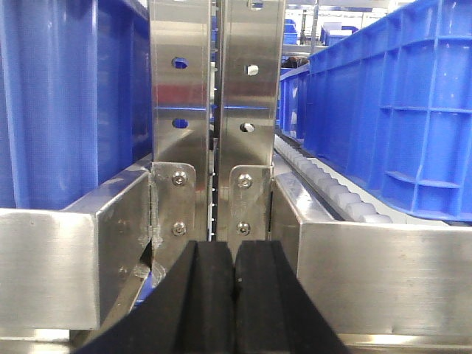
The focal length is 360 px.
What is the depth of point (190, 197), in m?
0.324
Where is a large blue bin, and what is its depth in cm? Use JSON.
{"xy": [389, 118], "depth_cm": 31.3}
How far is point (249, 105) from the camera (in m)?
0.294
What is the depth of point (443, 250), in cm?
19.5
